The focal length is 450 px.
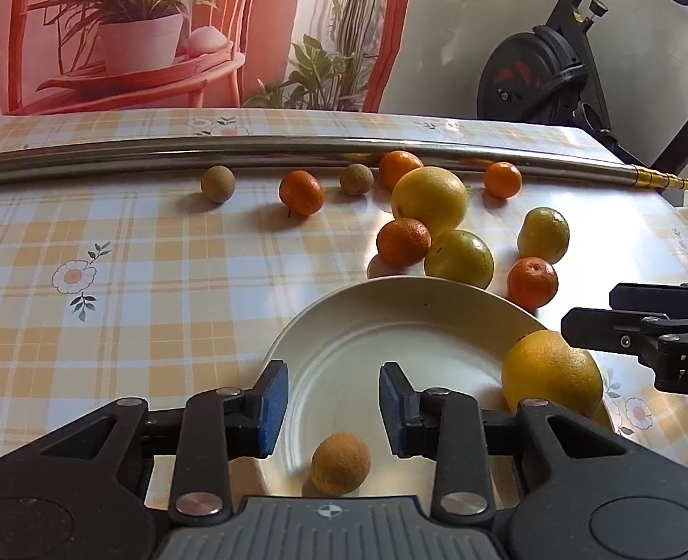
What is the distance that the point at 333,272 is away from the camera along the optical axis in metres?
0.308

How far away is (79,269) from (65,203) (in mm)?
85

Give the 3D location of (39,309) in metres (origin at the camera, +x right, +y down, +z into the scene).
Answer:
(-0.188, 0.020, 0.232)

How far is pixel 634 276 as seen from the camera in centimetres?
37.5

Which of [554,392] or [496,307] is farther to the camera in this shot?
[496,307]

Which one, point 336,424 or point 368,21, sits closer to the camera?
point 336,424

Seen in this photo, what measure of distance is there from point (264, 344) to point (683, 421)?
0.310 m

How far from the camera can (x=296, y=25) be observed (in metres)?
0.776

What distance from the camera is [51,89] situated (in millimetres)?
484

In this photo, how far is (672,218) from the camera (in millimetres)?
495

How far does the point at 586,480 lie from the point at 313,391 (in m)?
0.178

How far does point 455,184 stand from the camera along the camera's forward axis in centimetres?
32.8

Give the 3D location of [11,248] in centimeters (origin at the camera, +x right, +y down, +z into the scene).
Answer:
(-24.1, -2.1, 26.0)

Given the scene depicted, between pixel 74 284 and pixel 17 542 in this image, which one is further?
pixel 74 284

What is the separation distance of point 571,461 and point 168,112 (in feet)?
1.629

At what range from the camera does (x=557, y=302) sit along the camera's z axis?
1.074 ft

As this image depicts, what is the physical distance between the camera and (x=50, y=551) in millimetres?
43

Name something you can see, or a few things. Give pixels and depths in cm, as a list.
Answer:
- metal pipe (232, 155): 36.2 cm
- small brown fruit (340, 463): 18.4 cm
